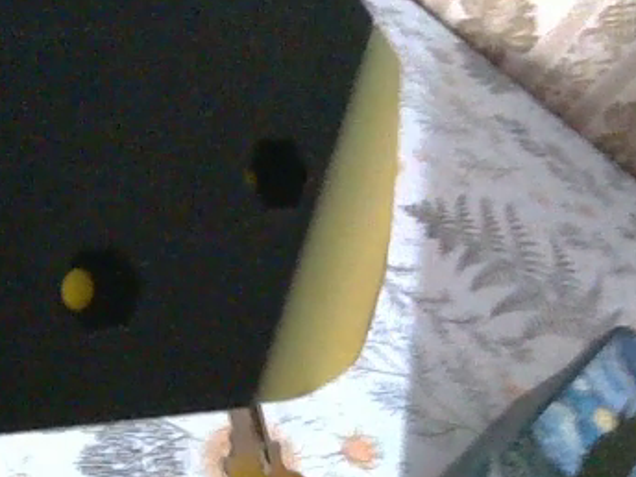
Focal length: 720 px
camera range to point [304, 431] ... 31.7 centimetres
farther object (point [590, 457] | point [607, 61]) ... point [607, 61]
point [193, 433] distance from viewpoint ... 29.5 centimetres
direct distance point [304, 431]–point [607, 61] ... 38.4 centimetres
point [117, 433] range from camera ... 28.1 centimetres
